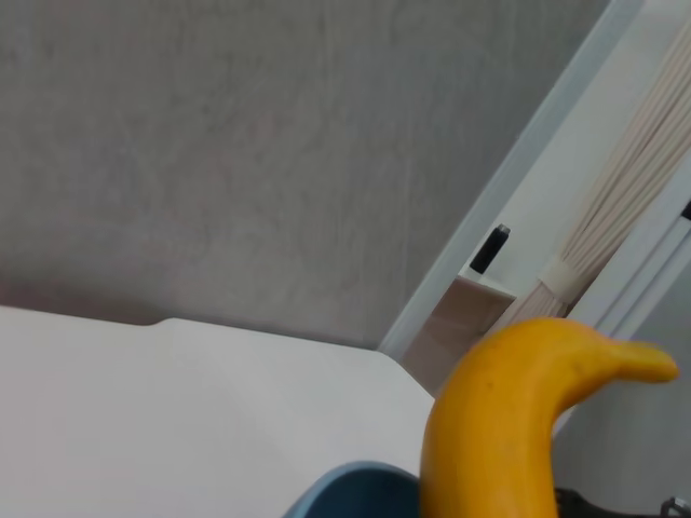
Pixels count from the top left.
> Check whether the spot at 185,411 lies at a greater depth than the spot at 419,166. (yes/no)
No.
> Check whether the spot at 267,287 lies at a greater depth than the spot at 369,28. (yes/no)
Yes.
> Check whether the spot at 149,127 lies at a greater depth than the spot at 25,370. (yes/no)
Yes.
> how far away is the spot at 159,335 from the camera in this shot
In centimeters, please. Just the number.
52.9
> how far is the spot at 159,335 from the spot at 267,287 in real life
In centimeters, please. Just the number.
13.2
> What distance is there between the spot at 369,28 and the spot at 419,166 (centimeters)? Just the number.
16.7
